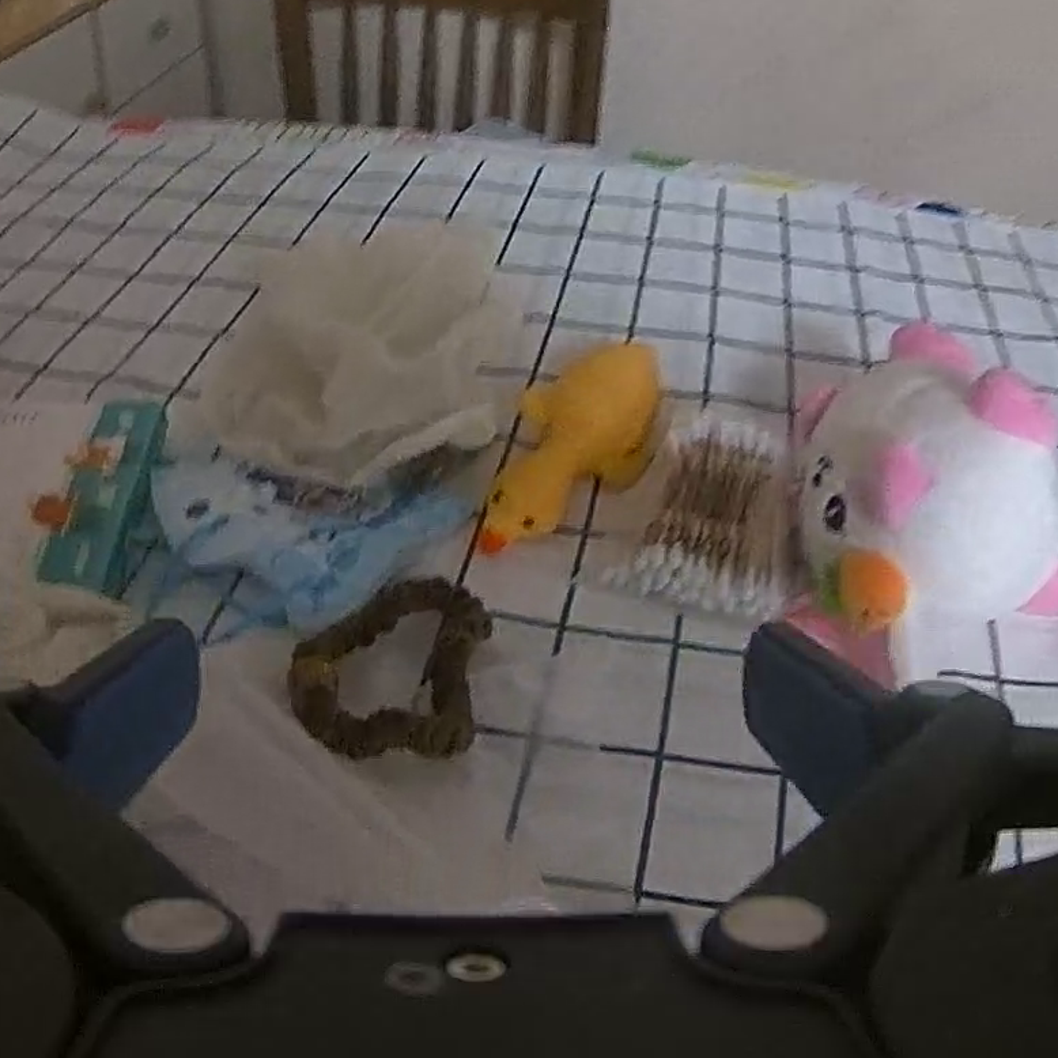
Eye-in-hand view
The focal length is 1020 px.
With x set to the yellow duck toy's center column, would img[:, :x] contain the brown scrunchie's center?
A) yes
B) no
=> A) yes
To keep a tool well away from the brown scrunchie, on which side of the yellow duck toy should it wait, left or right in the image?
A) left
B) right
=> B) right
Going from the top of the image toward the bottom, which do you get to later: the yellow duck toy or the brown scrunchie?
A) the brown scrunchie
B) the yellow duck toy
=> A) the brown scrunchie
